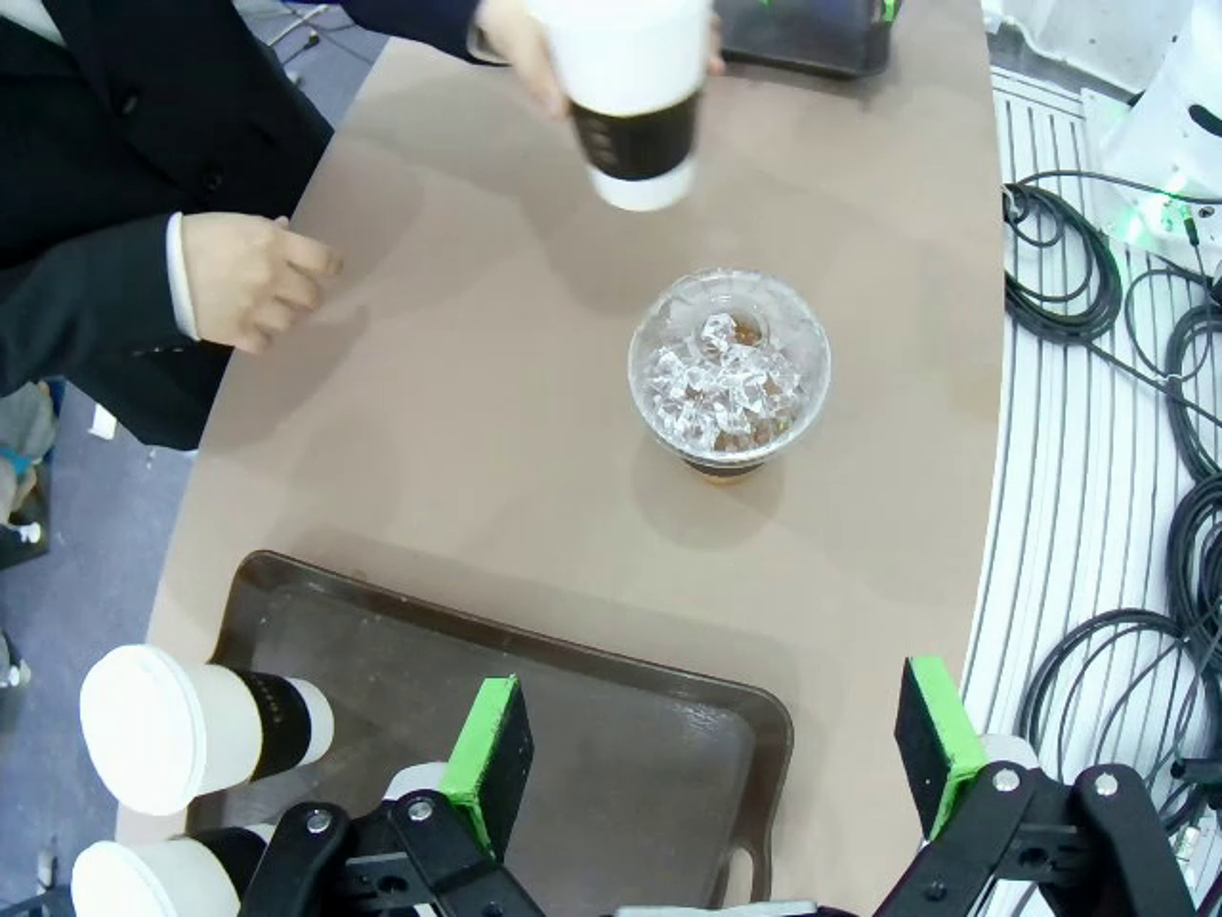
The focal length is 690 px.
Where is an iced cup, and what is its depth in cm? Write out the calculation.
Location: (730, 373)
Opposite edges: (658, 438), (800, 297)
Size in pixels = √((800 − 658)² + (438 − 297)²) = 200 px
True size ≈ 9.5 cm
Distance = focal length × true size ÷ size in pixels = 690 × 9.5 ÷ 200 = 32.8 cm
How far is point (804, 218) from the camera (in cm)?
47.8
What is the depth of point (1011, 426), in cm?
46.7
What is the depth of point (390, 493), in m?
0.468
